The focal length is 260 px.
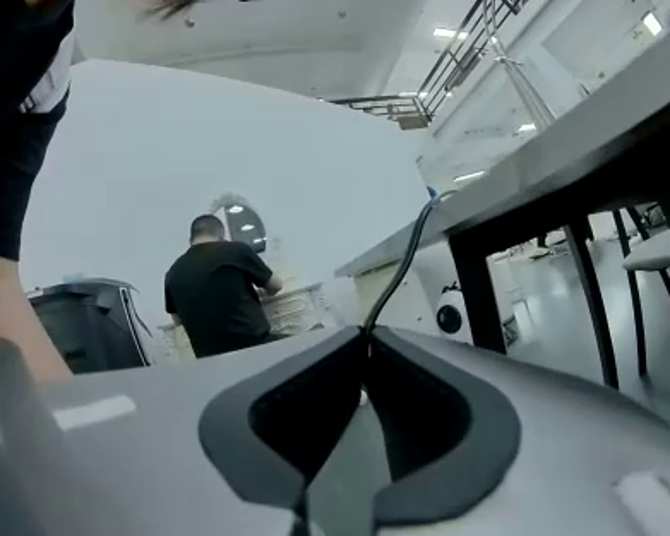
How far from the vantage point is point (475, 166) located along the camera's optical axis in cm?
614.6

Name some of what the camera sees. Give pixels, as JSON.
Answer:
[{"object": "black cord", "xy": [412, 247]}]

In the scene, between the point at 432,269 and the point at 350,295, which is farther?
the point at 350,295

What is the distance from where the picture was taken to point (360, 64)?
201.38 inches

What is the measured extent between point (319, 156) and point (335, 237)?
2.329ft

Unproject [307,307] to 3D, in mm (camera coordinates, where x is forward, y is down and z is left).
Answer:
(1485, 219, 152)

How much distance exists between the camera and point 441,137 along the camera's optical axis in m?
3.80

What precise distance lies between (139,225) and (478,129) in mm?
5330

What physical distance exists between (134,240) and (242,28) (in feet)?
16.37

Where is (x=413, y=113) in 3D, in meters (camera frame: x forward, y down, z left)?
(4.262, -2.959, -1.498)

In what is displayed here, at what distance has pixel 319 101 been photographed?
2121mm

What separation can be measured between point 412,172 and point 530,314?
1565mm

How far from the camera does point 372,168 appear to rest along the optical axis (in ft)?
7.01

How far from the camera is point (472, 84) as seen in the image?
8.749 feet

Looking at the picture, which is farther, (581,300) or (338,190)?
(338,190)

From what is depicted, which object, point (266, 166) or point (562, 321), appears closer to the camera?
point (562, 321)

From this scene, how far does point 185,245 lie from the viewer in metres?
1.76

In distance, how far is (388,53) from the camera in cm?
426.8
